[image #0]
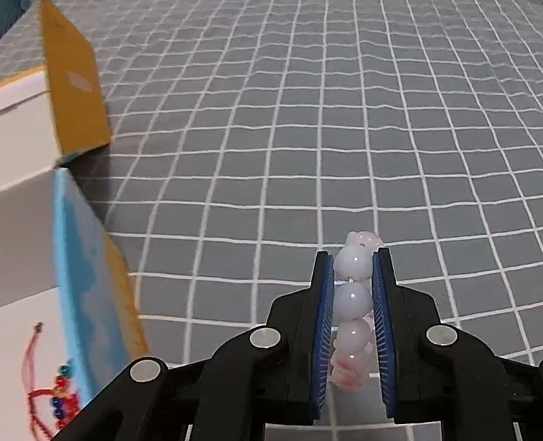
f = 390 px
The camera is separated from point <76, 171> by 15.8in.
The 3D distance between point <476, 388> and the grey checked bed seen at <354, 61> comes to 19.3in.
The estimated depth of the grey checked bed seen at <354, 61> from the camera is 18.8in.
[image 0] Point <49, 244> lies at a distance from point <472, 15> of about 28.0in.
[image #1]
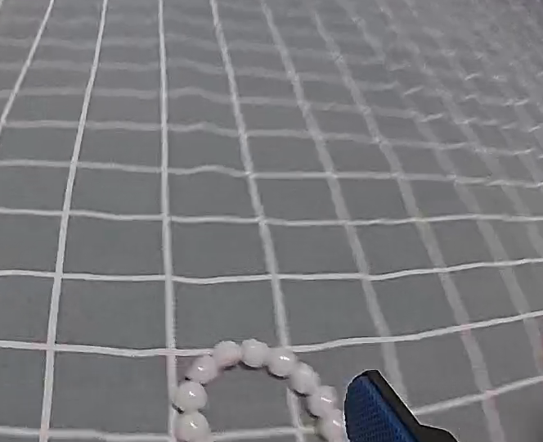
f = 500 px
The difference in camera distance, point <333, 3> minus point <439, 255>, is 8.6in.
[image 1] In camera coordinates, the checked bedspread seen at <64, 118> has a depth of 11.1in.
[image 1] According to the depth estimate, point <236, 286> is 8.9in from the camera.
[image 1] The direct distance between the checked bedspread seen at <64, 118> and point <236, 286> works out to 6.0in.
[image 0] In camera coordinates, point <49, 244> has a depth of 10.6in.
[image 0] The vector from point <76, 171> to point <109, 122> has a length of 3.4in.
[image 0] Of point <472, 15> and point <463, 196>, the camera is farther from point <472, 15>.
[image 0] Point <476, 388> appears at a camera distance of 2.2in.
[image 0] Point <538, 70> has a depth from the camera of 17.7in.
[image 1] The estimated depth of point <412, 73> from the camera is 17.0in.
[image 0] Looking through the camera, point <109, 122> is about 17.8in away.
